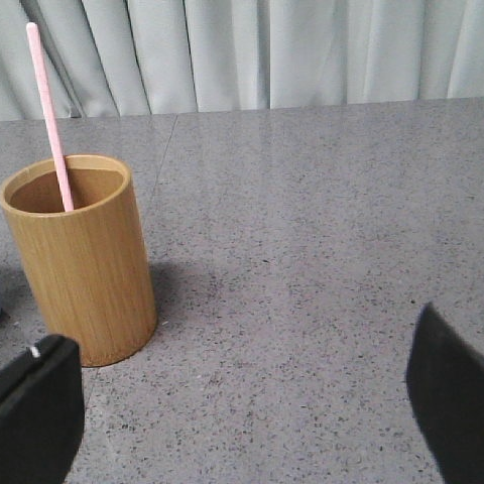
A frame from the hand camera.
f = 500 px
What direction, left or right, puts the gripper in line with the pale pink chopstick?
left
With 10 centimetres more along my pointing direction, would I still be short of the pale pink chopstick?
yes
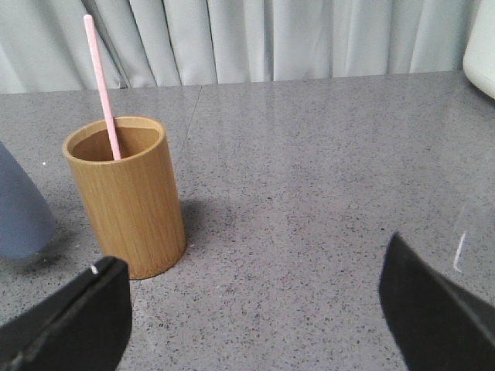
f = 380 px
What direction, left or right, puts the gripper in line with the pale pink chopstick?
left
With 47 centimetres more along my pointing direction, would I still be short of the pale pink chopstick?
no
